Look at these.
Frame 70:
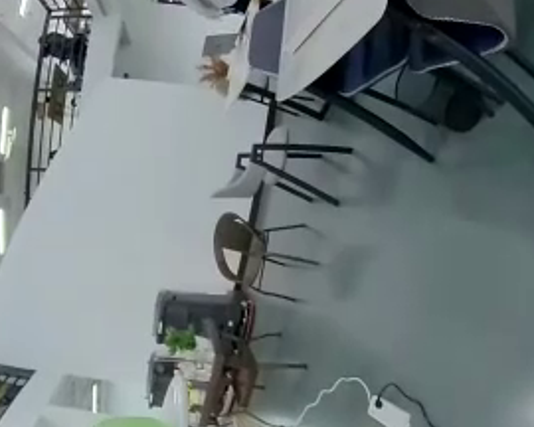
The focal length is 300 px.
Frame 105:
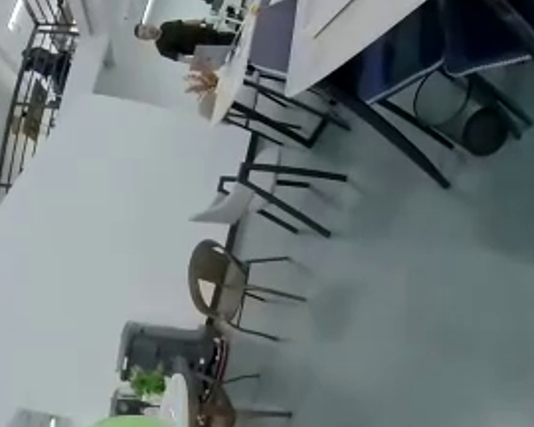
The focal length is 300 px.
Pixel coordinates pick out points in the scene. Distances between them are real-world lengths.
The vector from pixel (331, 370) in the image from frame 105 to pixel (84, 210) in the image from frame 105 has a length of 2.8 metres.
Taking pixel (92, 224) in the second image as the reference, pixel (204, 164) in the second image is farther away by 0.5 metres.
